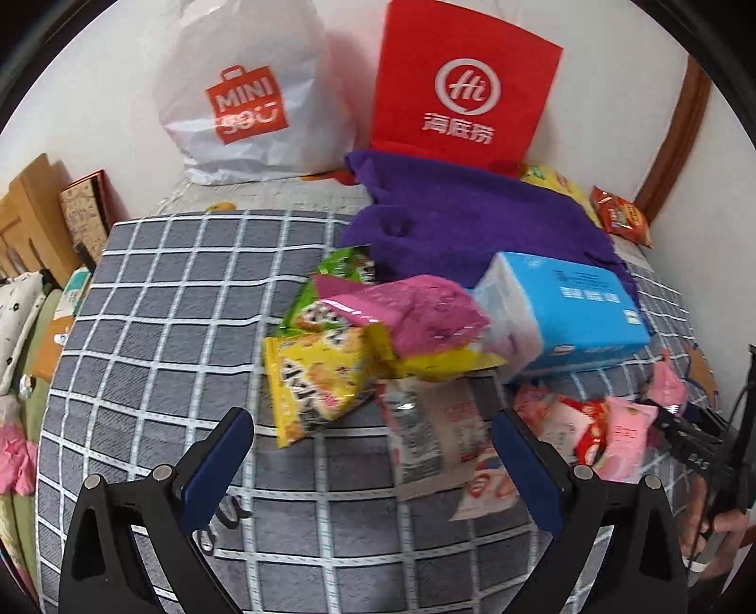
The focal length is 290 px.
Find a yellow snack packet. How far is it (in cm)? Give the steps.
Position in the image: (319, 376)
Opposite edges: (314, 333), (328, 423)
Span in the image = √((328 − 314)² + (423 − 333)²) = 91 px
Actual span ≈ 4.8 cm
Distance = focal length × actual span / span in the image = 290 × 4.8 / 91 = 15.3 cm
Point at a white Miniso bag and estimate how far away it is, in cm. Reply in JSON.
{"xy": [248, 94], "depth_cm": 22.6}
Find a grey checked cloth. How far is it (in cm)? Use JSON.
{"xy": [187, 295], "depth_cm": 20.4}
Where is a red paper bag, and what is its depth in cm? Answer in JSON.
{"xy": [463, 86], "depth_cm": 25.9}
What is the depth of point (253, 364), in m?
0.177
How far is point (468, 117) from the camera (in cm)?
29.5
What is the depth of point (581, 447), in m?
0.154
